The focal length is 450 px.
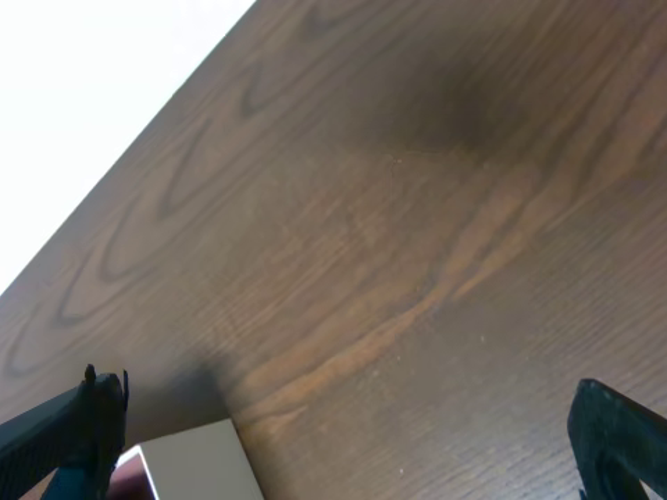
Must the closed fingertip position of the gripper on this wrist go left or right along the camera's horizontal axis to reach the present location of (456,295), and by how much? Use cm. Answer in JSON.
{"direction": "right", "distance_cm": 8.1}

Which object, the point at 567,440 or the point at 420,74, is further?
the point at 420,74

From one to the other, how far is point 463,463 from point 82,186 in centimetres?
48.3

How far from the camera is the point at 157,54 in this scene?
17.09 inches

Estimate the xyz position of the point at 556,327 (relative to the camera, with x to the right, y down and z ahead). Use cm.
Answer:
(13.6, 4.7, 27.0)

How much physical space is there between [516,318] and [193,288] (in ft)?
0.935

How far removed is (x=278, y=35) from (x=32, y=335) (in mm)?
450

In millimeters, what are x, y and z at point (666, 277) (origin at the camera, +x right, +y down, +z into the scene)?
(187, 15, 246)

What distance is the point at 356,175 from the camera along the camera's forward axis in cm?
35.6

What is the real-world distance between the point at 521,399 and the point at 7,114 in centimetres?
47.9

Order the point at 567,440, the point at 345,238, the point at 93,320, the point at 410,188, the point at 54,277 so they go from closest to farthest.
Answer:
the point at 567,440
the point at 410,188
the point at 345,238
the point at 93,320
the point at 54,277

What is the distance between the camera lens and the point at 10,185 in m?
0.467

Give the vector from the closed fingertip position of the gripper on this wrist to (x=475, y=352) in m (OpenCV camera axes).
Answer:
(0.091, 0.032, 0.197)

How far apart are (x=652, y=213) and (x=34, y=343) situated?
626 mm

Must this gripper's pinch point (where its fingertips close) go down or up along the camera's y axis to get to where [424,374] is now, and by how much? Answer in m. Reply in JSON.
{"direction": "down", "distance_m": 0.051}

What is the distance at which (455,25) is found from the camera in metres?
0.332

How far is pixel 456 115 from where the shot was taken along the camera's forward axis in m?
0.321

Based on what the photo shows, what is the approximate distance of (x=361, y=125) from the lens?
0.360 meters

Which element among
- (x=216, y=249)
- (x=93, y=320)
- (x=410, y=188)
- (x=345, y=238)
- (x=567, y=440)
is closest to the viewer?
(x=567, y=440)

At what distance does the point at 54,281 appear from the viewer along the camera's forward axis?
53.7 centimetres

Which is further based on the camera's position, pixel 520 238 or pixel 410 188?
pixel 410 188

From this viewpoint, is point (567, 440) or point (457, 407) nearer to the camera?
point (567, 440)

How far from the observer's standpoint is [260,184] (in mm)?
403

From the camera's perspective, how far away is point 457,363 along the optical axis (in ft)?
0.973

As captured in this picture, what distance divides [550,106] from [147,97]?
383 mm

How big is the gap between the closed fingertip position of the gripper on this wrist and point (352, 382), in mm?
246

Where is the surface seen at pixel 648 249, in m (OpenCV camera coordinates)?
(0.181, 0.000, 0.252)
